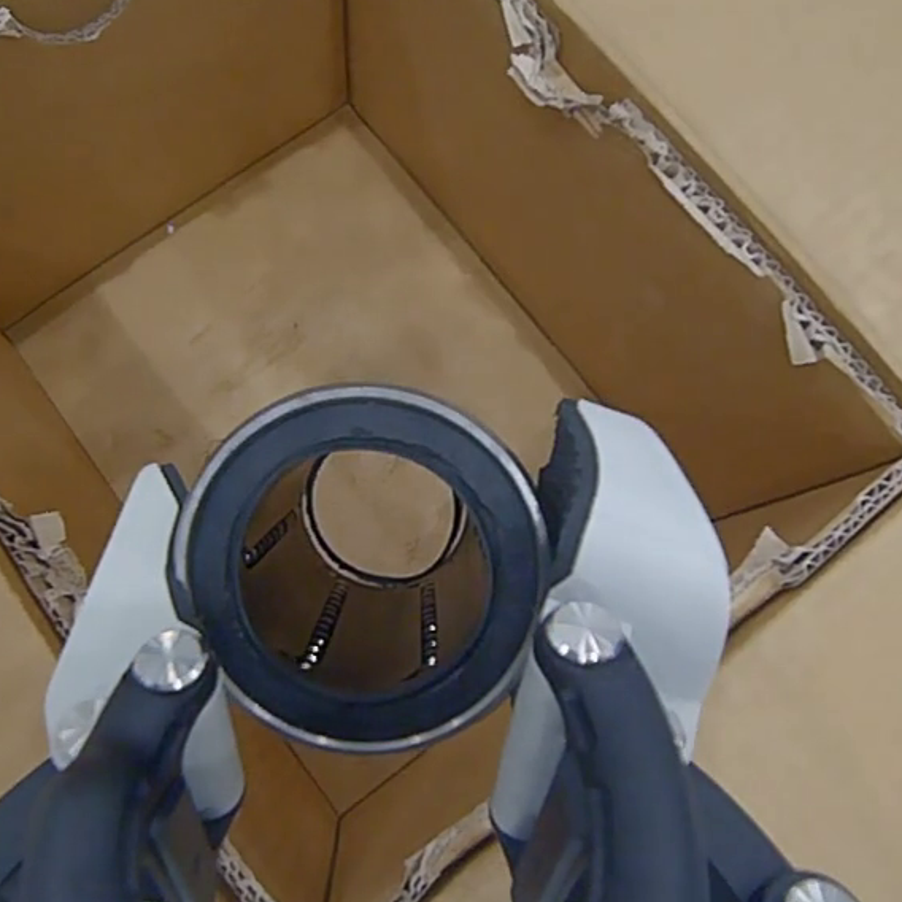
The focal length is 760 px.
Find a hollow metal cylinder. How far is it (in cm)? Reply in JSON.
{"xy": [362, 694], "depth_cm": 9.5}
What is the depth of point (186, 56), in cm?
30.7
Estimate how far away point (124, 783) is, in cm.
7.6
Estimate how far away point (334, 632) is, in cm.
10.8
